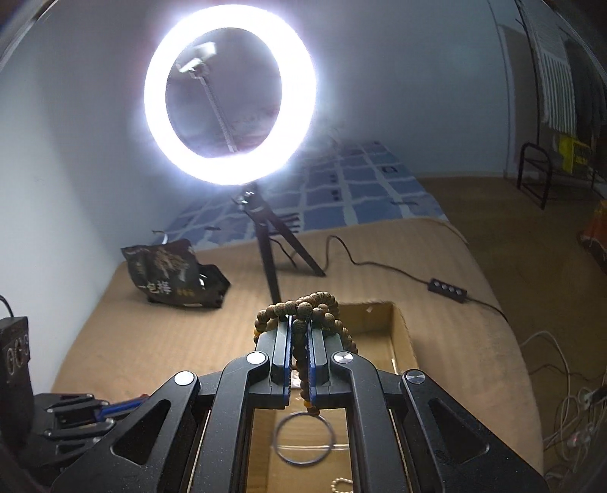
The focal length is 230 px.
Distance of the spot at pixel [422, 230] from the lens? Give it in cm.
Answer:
47.9 centimetres
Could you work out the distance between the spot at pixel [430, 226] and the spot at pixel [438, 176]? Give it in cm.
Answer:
129.5 centimetres
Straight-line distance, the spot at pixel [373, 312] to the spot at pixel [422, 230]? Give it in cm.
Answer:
29.9 centimetres
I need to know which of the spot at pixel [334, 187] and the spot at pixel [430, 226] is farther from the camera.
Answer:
the spot at pixel [334, 187]
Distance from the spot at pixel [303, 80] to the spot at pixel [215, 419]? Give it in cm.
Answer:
27.3 centimetres
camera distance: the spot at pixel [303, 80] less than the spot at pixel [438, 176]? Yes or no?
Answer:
yes
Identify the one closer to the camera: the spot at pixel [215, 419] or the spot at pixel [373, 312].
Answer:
the spot at pixel [215, 419]
